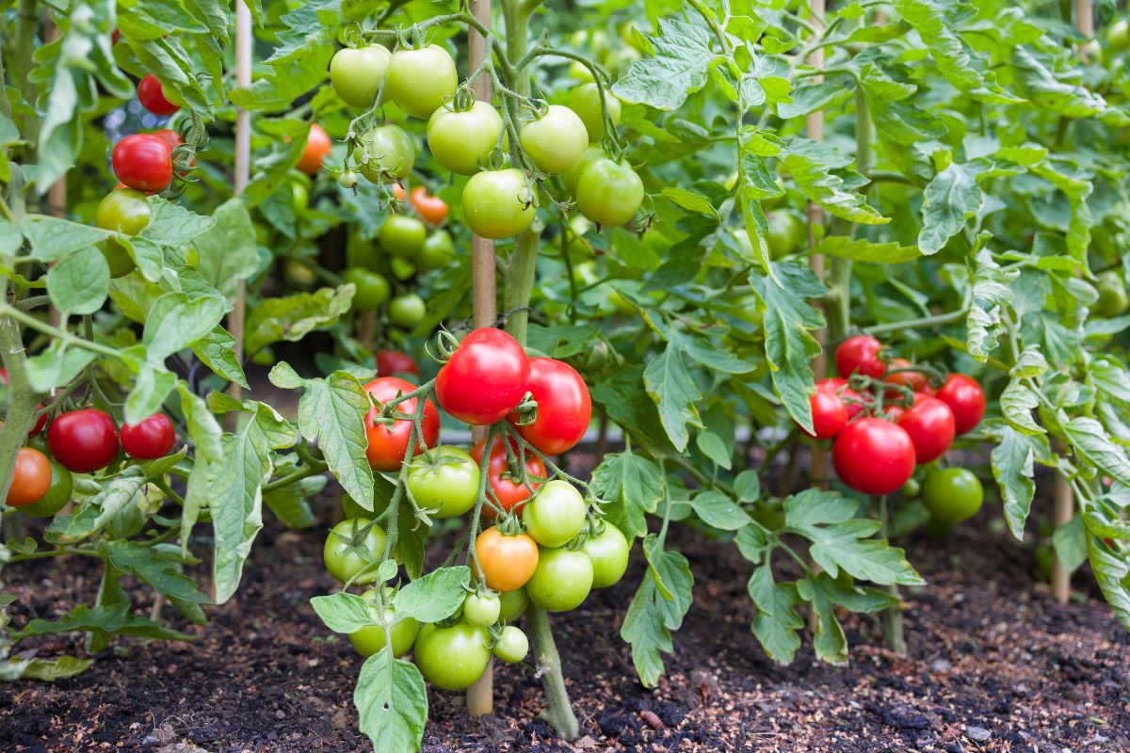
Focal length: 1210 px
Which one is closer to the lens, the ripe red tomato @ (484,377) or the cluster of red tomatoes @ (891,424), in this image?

the ripe red tomato

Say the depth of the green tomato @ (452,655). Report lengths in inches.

32.2 in

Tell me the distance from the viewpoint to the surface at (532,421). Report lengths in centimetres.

83.4 cm

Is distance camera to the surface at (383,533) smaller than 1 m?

yes

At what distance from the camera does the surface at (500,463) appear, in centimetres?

87.2 cm

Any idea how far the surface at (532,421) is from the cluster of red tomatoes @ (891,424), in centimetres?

35.9 cm

